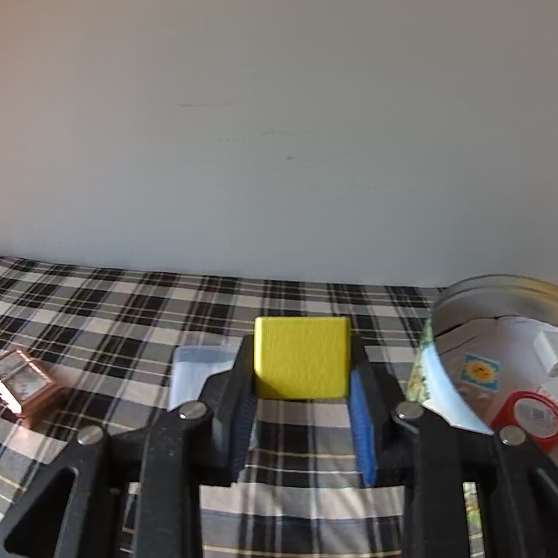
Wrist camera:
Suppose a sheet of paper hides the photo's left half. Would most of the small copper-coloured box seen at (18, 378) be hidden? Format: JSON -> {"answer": "yes"}
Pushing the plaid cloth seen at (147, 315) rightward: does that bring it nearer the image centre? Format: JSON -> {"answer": "yes"}
